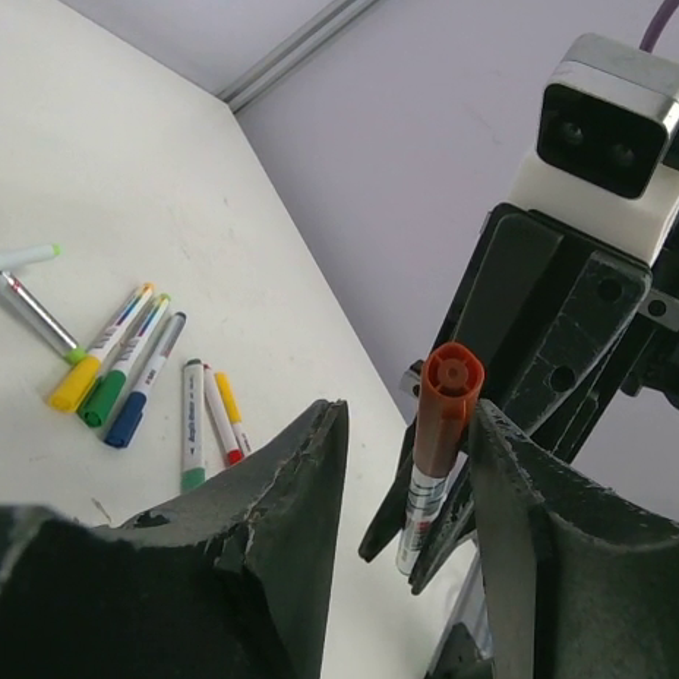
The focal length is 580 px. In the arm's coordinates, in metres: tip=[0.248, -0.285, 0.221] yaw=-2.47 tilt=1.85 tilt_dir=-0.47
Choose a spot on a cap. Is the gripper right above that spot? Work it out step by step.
Cap: pixel (123, 428)
Going straight down, the gripper lands: left of the image
Error right in the image ≈ -0.018 m (measured parallel to the ground, though from here the point appears right of the landing spot)
Error up in the image ≈ 0.149 m
Image right, in the arm's axes = (cos(yaw), sin(yaw)) = (cos(-2.47), sin(-2.47)) = (-0.783, -0.622)
Image up, in the arm's axes = (-sin(yaw), cos(yaw)) = (0.622, -0.783)
Move = error right · image right + error up · image up = -0.018 · (-0.783, -0.622) + 0.149 · (0.622, -0.783) = (0.107, -0.105) m
Goal = tip + move = (0.248, -0.285) + (0.107, -0.105) = (0.355, -0.390) m
Length of the move = √(0.107² + (-0.105)²) = 0.150 m
Lined up (within 0.02 m)? 0.150 ≥ 0.02, so no
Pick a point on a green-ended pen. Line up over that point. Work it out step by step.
Green-ended pen: pixel (94, 410)
Going straight down, the gripper lands: left of the image
Error right in the image ≈ -0.037 m (measured parallel to the ground, though from here the point appears right of the landing spot)
Error up in the image ≈ 0.142 m
Image right, in the arm's axes = (cos(yaw), sin(yaw)) = (cos(-2.47), sin(-2.47)) = (-0.783, -0.622)
Image up, in the arm's axes = (-sin(yaw), cos(yaw)) = (0.622, -0.783)
Move = error right · image right + error up · image up = -0.037 · (-0.783, -0.622) + 0.142 · (0.622, -0.783) = (0.117, -0.088) m
Goal = tip + move = (0.248, -0.285) + (0.117, -0.088) = (0.365, -0.373) m
Length of the move = √(0.117² + (-0.088)²) = 0.146 m
Lined up already (within 0.02 m)? 0.146 ≥ 0.02, so no
